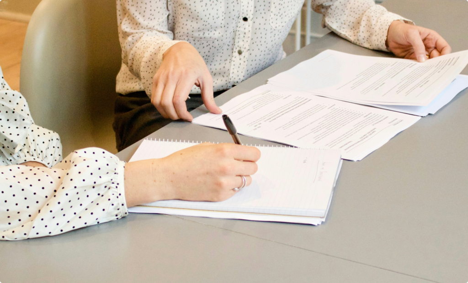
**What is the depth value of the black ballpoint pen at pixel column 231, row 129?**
71.1 centimeters

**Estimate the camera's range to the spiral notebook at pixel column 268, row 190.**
69.3 centimeters

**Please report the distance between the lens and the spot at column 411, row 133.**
80.0 centimeters

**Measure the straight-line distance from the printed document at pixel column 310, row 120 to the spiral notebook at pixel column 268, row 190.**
18.6 centimeters

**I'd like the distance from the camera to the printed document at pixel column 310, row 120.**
84.1 centimeters

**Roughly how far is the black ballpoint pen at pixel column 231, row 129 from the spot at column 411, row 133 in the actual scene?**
26.2 centimeters

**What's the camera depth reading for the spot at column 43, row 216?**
65.0 centimeters

